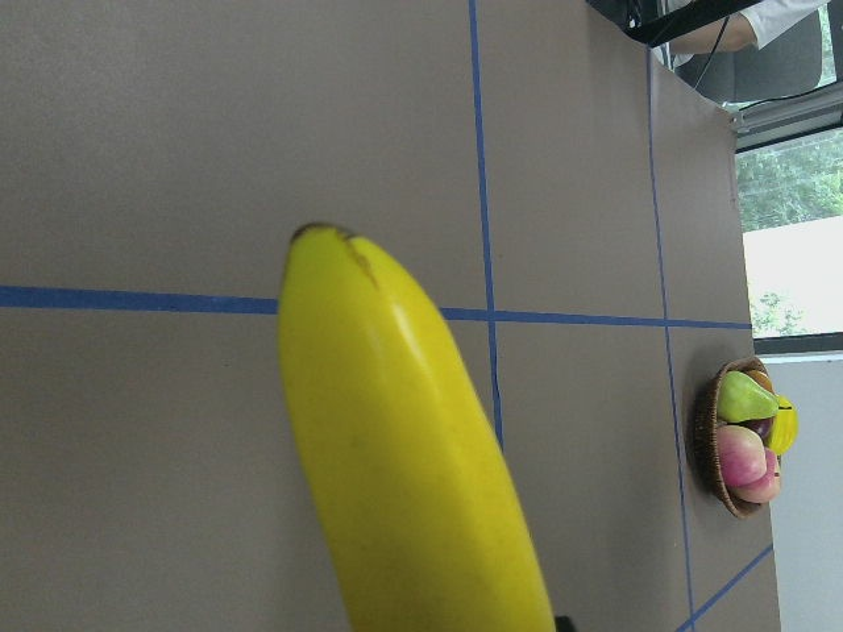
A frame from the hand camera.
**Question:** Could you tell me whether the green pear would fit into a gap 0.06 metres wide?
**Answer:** no

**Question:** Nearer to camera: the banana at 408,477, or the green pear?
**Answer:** banana

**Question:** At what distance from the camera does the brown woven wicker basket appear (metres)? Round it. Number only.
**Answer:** 0.89

